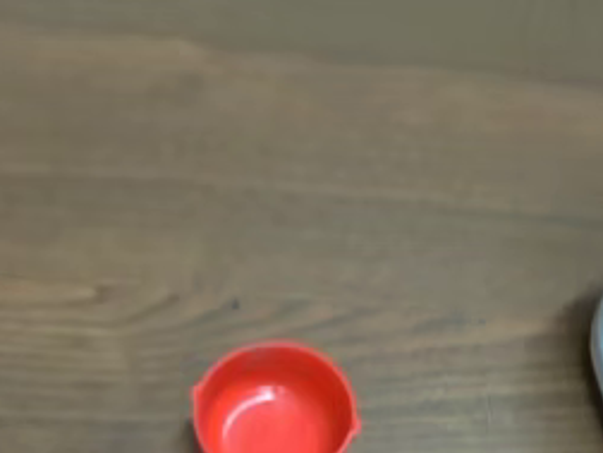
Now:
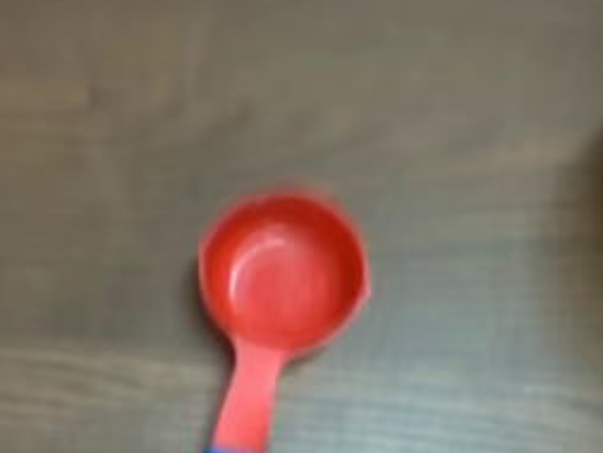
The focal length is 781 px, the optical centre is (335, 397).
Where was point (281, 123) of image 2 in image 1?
[270, 308]
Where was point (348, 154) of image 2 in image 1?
[333, 330]
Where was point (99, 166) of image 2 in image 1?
[102, 343]
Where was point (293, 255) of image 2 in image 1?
[283, 400]
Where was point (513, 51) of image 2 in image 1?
[473, 252]
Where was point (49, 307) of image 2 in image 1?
out of view
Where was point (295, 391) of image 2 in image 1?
out of view
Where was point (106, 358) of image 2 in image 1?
out of view
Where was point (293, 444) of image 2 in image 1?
out of view
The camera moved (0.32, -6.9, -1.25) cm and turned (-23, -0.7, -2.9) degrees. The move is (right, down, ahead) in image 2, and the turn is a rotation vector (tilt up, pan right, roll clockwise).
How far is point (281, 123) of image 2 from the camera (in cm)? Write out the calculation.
In image 1: (270, 308)
Lens distortion: small
Without the rotation = (270, 308) rotated by (23, 0.7, 2.9) degrees = (285, -48)
Parallax in y = -48 - 123 = -171 px
Pixels from centre = -48 - 397 = -445 px
Depth = (focal length · move down - pixels from centre · move ahead) / parallax = (781 · (-6.9) - (-445) · (-1.25)) / (-171) = (-5388.9 - 556.25) / (-171) = -5945.15 / (-171) = 34.8 cm
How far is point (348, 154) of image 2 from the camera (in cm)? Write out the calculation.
In image 1: (333, 330)
Lens distortion: small
Without the rotation = (333, 330) rotated by (23, 0.7, 2.9) degrees = (356, -16)
Parallax in y = -16 - 154 = -170 px
Pixels from centre = -16 - 397 = -413 px
Depth = (focal length · move down - pixels from centre · move ahead) / parallax = (781 · (-6.9) - (-413) · (-1.25)) / (-170) = (-5388.9 - 516.25) / (-170) = -5905.15 / (-170) = 34.7 cm
